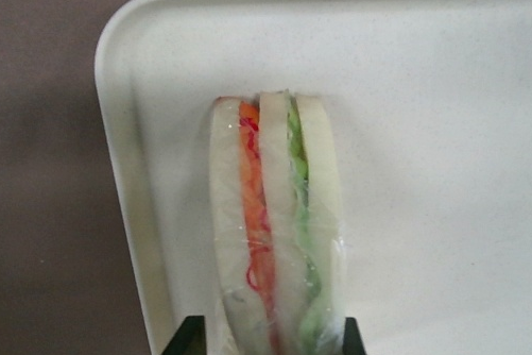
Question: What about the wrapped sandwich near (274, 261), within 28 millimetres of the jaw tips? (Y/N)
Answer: N

